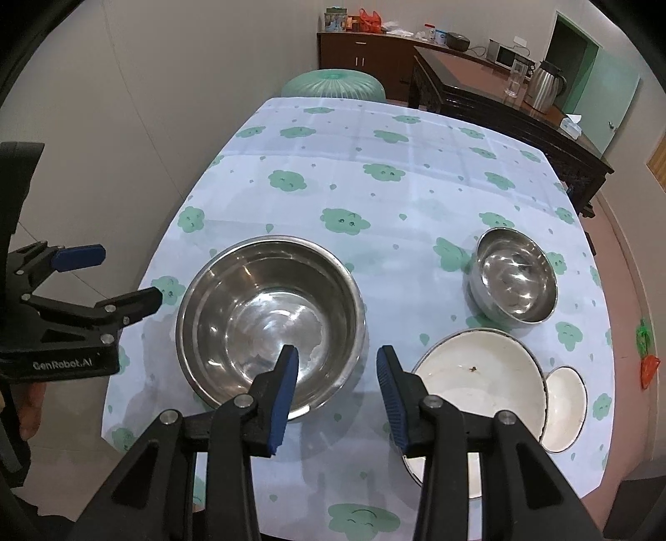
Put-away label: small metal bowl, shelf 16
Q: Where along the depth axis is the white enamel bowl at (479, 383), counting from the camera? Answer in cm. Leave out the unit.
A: 24.5
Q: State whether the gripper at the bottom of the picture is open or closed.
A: The gripper is open.
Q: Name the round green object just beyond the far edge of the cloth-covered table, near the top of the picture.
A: It is a stool with a green cover.
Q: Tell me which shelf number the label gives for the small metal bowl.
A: The label gives shelf 16.
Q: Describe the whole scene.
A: A table covered with a white cloth patterned with green clouds holds two shiny metal bowls and two white dishes with dark rims. Black gripper fingers with blue pads reach in from the bottom, and another black gripper arm is at the left. Behind the table are a green-covered stool, a dark wooden table with a metal jug on it, and a cabinet against the wall.
